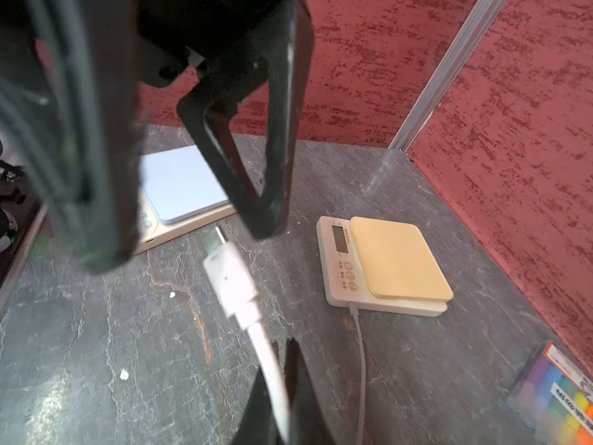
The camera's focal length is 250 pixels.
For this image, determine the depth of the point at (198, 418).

219 mm

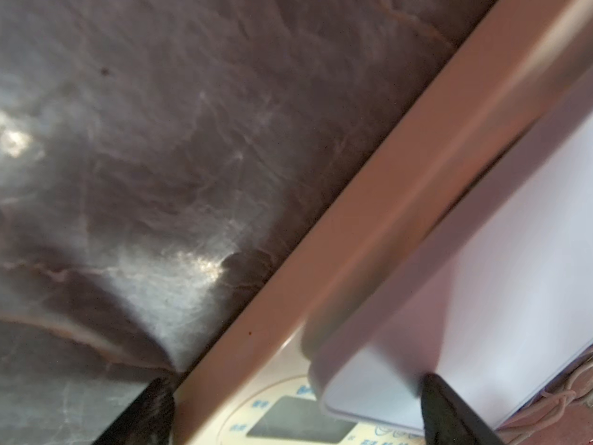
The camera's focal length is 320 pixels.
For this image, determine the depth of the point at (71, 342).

80 mm

